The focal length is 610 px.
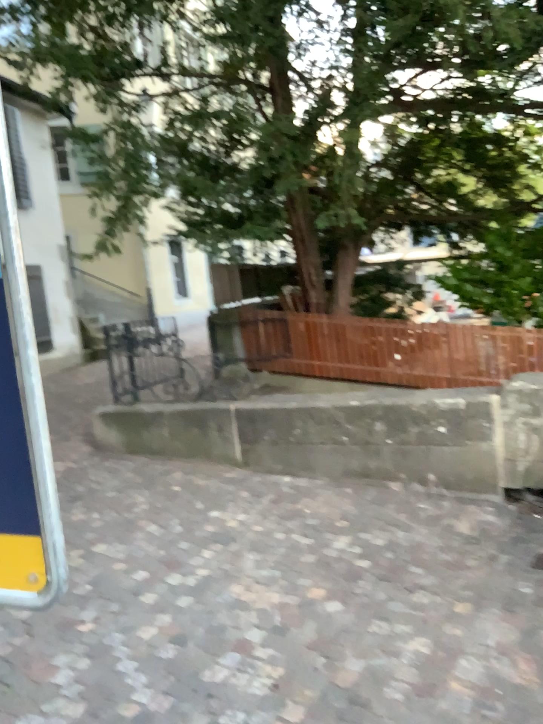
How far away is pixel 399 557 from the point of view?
3.47 m

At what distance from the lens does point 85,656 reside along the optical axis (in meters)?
2.72

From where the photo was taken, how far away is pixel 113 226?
4711 millimetres

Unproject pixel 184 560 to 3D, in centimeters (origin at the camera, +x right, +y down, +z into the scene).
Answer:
(-51, 122, 363)

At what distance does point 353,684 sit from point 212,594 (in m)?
1.04

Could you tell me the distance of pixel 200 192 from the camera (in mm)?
4824

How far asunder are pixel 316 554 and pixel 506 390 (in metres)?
1.70

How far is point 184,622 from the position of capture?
2.93m

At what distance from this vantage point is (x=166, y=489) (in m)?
4.92

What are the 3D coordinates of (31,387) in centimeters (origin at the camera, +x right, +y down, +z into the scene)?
(-35, 5, 90)

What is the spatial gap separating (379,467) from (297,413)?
2.53 ft

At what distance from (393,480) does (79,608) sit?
7.86ft

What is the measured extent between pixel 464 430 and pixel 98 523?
8.70ft

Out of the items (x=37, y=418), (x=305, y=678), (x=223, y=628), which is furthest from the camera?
(x=223, y=628)

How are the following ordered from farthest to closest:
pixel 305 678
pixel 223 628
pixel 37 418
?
pixel 223 628 → pixel 305 678 → pixel 37 418

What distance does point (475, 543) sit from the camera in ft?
11.8

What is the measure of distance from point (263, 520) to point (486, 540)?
4.73 ft

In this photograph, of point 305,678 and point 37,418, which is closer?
point 37,418

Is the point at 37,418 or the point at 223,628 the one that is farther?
the point at 223,628

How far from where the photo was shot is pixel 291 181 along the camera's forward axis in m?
4.66

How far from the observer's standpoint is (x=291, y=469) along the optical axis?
16.3ft

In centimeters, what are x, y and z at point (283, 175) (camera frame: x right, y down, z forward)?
(10, -137, 467)
